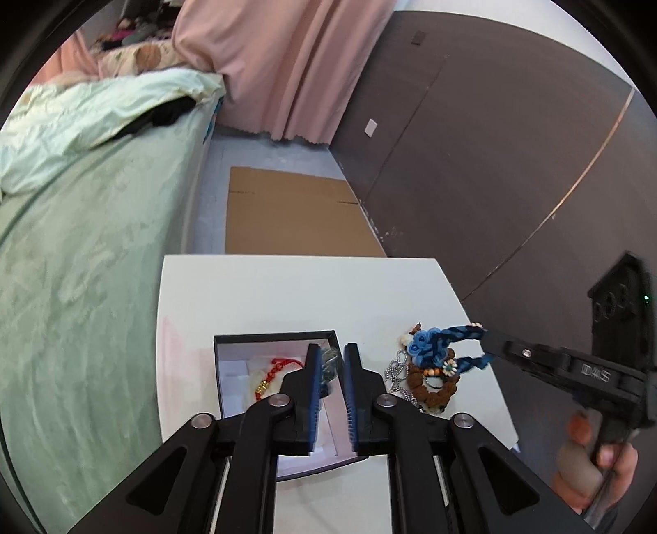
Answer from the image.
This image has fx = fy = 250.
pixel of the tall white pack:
tall white pack not visible
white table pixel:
(x=296, y=288)
